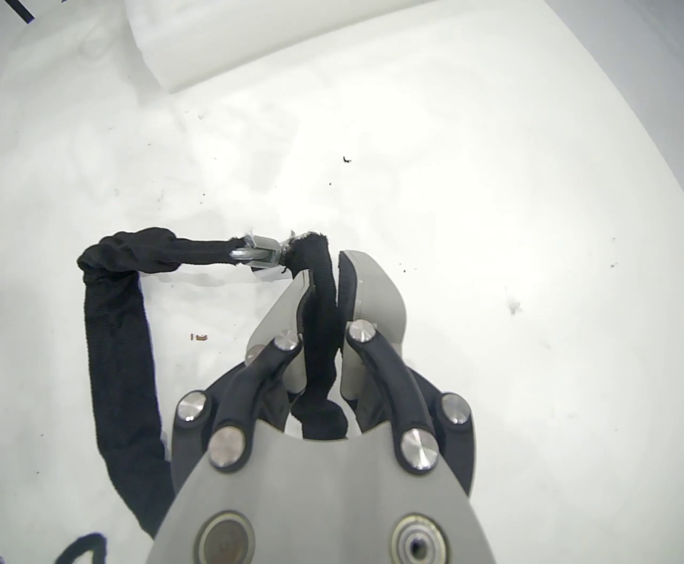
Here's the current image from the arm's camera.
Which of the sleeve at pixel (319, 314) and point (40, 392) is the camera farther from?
point (40, 392)
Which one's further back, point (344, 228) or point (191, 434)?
point (344, 228)
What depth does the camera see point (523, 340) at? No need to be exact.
0.15 m
